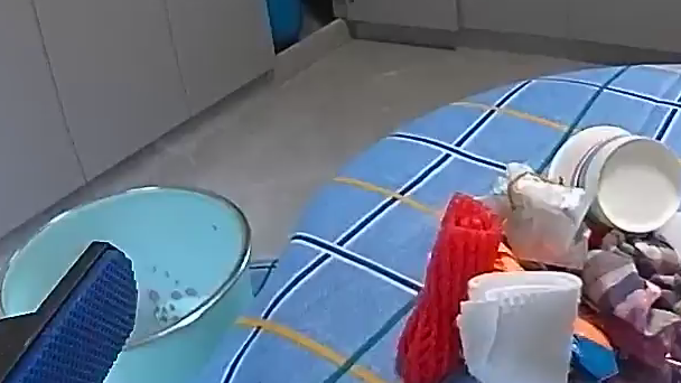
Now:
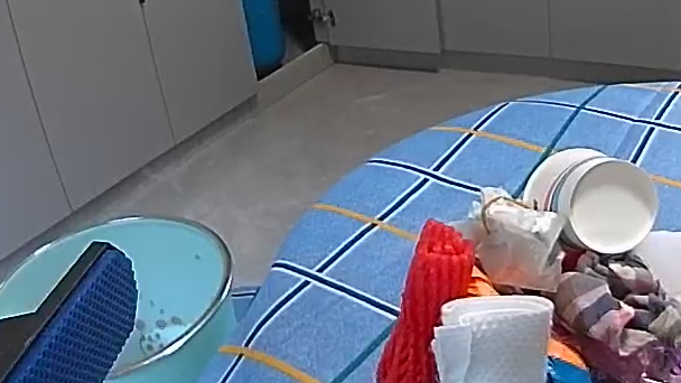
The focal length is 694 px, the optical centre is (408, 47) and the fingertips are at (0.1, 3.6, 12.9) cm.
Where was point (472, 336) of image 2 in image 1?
[499, 311]
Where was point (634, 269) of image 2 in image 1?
[660, 249]
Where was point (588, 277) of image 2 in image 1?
[614, 255]
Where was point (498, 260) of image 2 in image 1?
[525, 236]
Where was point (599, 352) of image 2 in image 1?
[624, 331]
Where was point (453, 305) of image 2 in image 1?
[479, 279]
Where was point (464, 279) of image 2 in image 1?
[490, 254]
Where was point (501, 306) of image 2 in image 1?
[528, 282]
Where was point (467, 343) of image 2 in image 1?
[493, 318]
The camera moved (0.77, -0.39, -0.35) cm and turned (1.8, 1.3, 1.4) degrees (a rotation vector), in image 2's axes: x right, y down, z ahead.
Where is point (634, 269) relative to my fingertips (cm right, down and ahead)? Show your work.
Same point in image 1: (660, 249)
Lens distortion: too large to triangulate
Depth ≈ 34.0 cm
Right of the camera ≈ 12.0 cm
Down from the camera ≈ 11.8 cm
Offset = (right, down, depth) - fingertips = (12.0, 11.8, 34.0) - (0.1, 3.6, 12.9) = (11.9, 8.2, 21.1) cm
Between the fingers? no
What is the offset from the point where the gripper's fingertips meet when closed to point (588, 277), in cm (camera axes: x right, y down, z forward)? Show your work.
Same point in image 1: (614, 255)
Lens distortion: too large to triangulate
Depth ≈ 33.6 cm
Right of the camera ≈ 9.3 cm
Down from the camera ≈ 11.9 cm
Offset = (right, down, depth) - fingertips = (9.3, 11.9, 33.6) - (0.1, 3.6, 12.9) = (9.2, 8.3, 20.7) cm
Between the fingers? no
